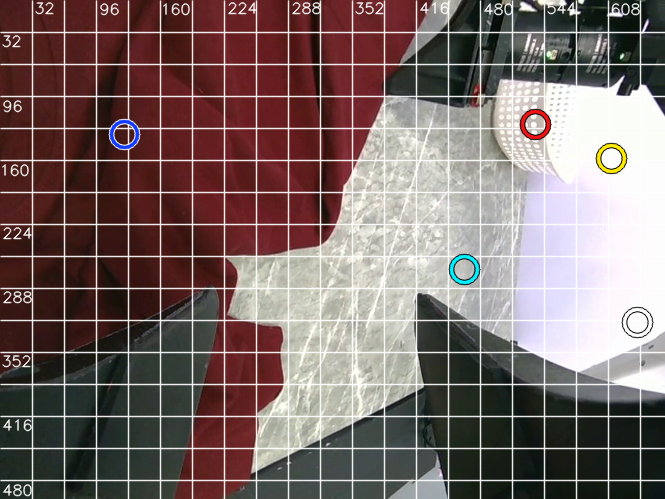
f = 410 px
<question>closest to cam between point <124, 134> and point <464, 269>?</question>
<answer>point <124, 134></answer>
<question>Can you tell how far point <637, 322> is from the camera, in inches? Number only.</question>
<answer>27.9</answer>
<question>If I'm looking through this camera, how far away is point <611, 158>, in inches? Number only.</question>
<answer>28.7</answer>
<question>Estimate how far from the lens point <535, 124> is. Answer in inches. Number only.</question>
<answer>22.8</answer>
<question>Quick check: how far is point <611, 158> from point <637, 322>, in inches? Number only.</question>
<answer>11.7</answer>
